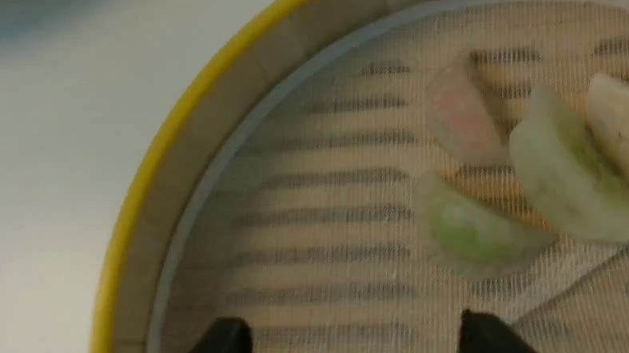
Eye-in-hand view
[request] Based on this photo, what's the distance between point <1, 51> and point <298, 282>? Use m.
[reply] 0.204 m
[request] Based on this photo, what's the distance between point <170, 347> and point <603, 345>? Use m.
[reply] 0.137 m
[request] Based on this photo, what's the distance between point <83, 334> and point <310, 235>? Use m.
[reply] 0.113 m
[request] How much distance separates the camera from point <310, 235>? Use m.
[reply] 0.250 m
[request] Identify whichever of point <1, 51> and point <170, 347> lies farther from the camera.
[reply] point <1, 51>
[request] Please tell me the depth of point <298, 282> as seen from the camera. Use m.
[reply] 0.246 m
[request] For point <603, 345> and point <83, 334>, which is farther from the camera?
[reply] point <83, 334>
